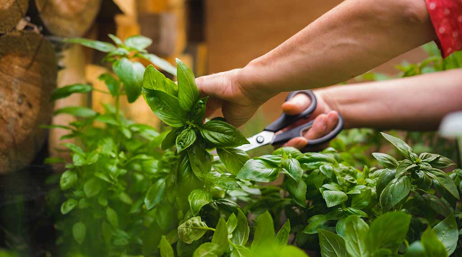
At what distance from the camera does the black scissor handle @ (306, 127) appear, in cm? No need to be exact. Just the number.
82
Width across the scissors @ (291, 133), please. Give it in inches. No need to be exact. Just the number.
3
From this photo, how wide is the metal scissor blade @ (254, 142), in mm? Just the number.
17
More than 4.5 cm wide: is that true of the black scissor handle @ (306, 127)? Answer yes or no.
no
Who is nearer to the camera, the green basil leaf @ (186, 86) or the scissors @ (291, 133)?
green basil leaf
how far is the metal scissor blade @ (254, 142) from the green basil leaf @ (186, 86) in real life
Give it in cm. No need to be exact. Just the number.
18
